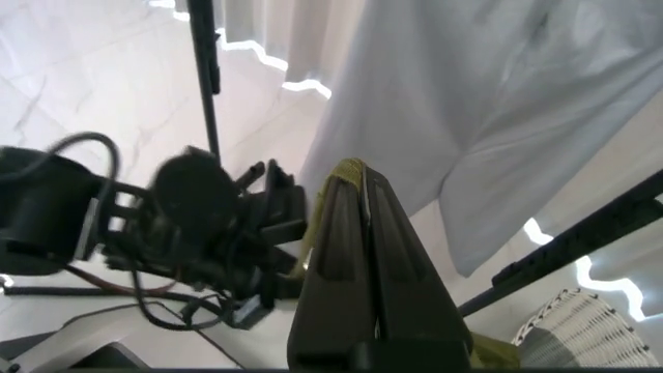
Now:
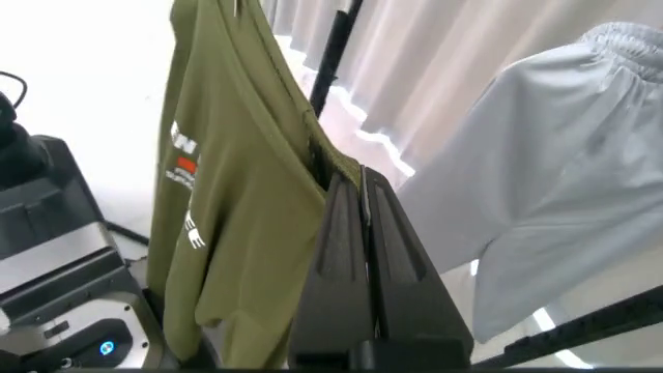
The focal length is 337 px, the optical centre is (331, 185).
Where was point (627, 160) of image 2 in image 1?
[581, 40]
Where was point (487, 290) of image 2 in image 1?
[457, 225]
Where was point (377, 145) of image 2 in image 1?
[309, 92]
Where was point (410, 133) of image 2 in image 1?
[339, 69]
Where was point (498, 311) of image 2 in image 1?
[475, 240]
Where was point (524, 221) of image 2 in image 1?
[476, 148]
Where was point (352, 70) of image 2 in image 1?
[256, 17]
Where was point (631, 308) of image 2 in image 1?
[615, 213]
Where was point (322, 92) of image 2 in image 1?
[207, 57]
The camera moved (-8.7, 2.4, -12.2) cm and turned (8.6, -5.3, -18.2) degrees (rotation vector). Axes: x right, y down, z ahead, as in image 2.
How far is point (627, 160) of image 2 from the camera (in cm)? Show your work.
Same point in image 1: (581, 40)
Lens distortion: small
Corrected for the turn = (581, 40) rotated by (-8.6, 5.3, 18.2) degrees = (650, 179)
Disparity in x = 650 − 627 = 23 px
Pixels from centre = 650 − 331 = 319 px
Depth = (focal length × move right − pixels from centre × move ahead) ÷ disparity = (337 × (-8.7) − 319 × (-12.2)) ÷ 23 = (-2931.9 − (-3891.8)) ÷ 23 = 959.9 ÷ 23 = 41.7 cm
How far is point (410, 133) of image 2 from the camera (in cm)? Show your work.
Same point in image 1: (339, 69)
Lens distortion: small
Corrected for the turn = (339, 69) rotated by (-8.6, 5.3, 18.2) degrees = (396, 134)
Disparity in x = 396 − 410 = -14 px
Pixels from centre = 396 − 331 = 65 px
Depth = (focal length × move right − pixels from centre × move ahead) ÷ disparity = (337 × (-8.7) − 65 × (-12.2)) ÷ (-14) = (-2931.9 − (-793)) ÷ (-14) = -2138.9 ÷ (-14) = 152.8 cm
